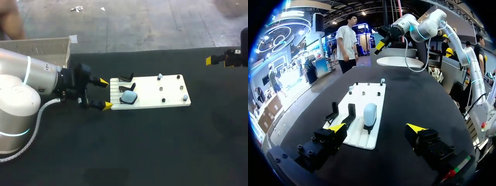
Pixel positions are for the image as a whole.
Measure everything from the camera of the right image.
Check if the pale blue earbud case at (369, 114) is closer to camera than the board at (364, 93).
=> Yep.
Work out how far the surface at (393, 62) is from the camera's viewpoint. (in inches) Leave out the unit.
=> 34.2
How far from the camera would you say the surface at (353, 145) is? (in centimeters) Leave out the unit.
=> 15.3
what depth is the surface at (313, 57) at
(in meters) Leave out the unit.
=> 2.242
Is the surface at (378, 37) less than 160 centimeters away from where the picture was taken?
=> Yep.
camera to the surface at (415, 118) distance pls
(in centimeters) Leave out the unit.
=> 20.7
